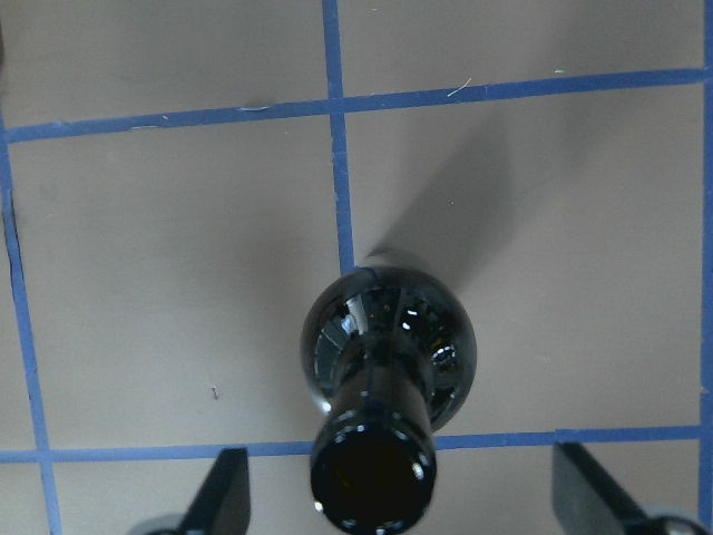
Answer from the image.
Compute the left/right, up/down and forward/back components of the move to the bottle at (383, 358), in the hand frame.
It needs 0.2 inches left, 1.1 inches up and 0.4 inches forward.
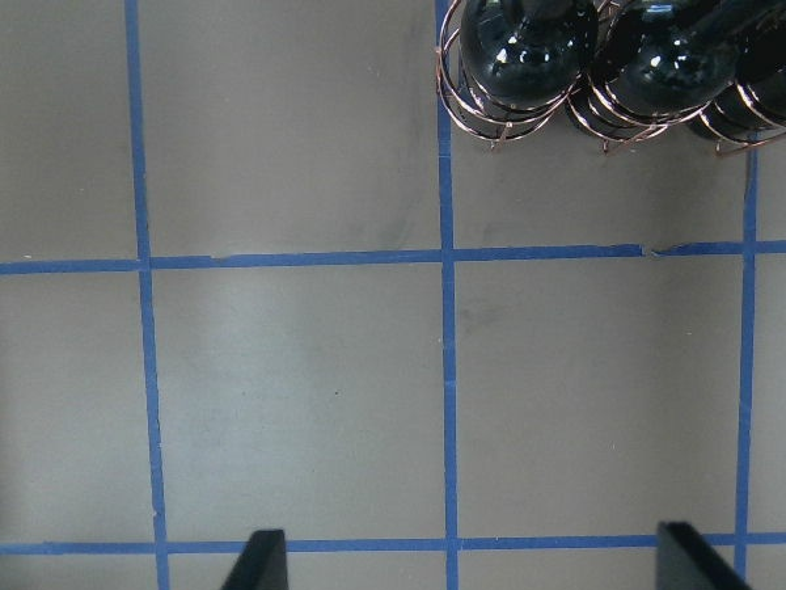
Compute the left/right, up/down and forward/back components of the move to the bottles at (524, 53), in the hand frame.
It needs 1.5 inches right, 6.8 inches up and 5.9 inches forward.
